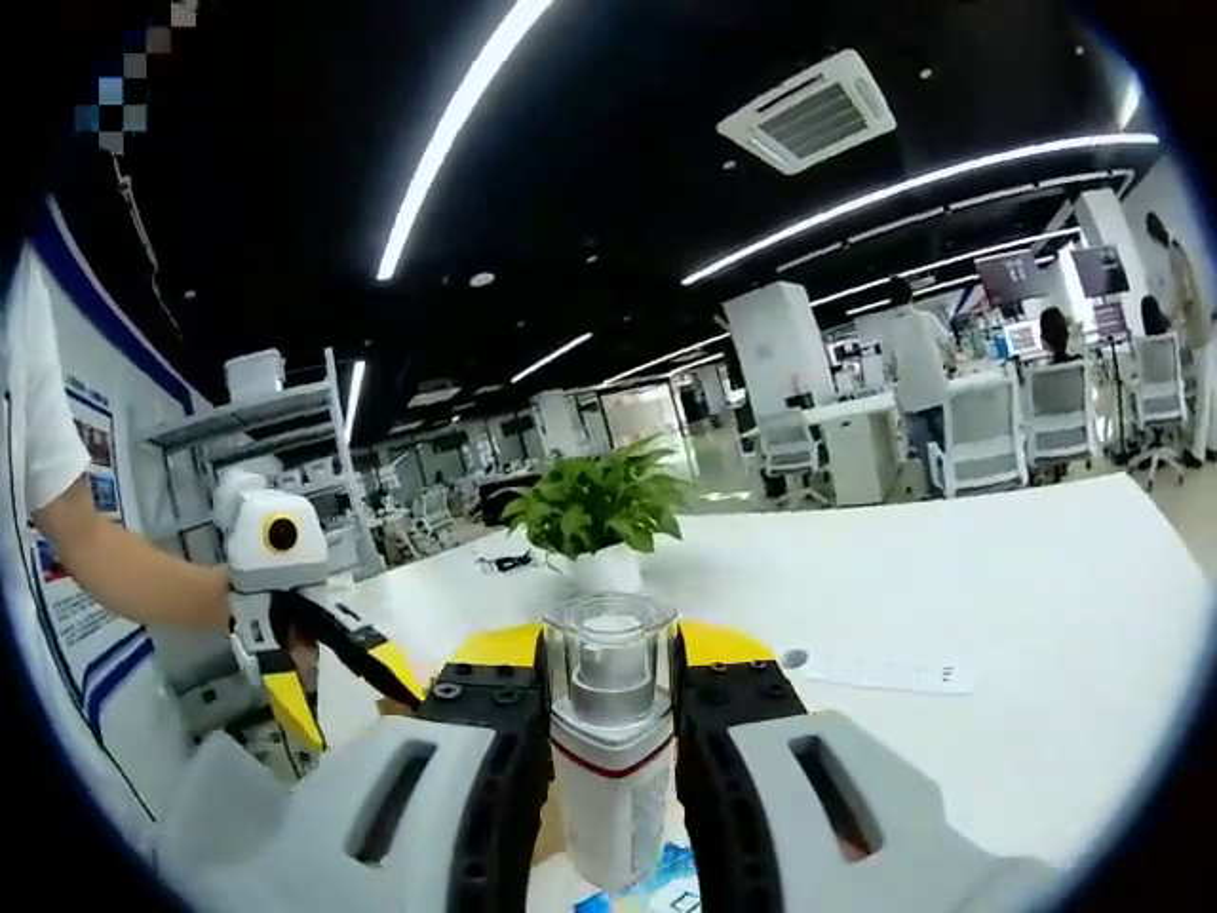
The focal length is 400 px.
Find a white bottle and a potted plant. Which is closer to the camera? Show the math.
White bottle: at (609, 771), depth ≈ 7.8 cm
Potted plant: at (594, 516), depth ≈ 75.8 cm
Comparison: 7.8 < 75.8
Answer: white bottle
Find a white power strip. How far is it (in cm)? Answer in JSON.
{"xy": [868, 670], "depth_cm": 35.1}
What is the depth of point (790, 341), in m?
4.969
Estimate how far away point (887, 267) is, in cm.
448.2
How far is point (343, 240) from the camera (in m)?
1.872
